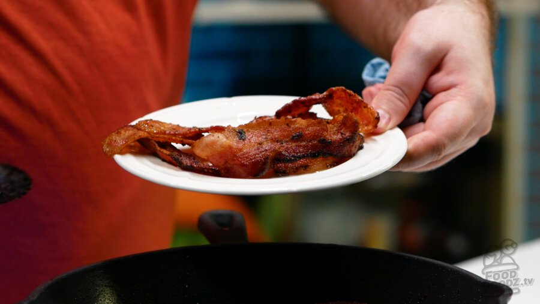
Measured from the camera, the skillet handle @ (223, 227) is 617 mm away.
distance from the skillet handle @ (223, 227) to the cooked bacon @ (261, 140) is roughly 88 mm
